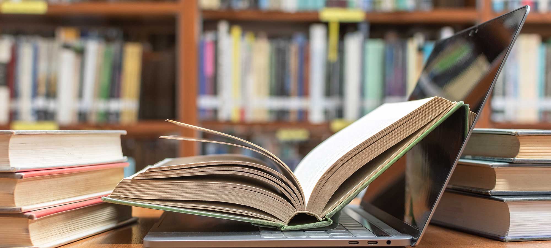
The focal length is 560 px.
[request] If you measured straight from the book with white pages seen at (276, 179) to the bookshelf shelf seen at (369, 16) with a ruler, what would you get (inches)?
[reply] 38.3 inches
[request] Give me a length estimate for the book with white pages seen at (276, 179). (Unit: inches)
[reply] 13.1 inches
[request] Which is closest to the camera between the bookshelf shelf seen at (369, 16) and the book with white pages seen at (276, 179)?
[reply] the book with white pages
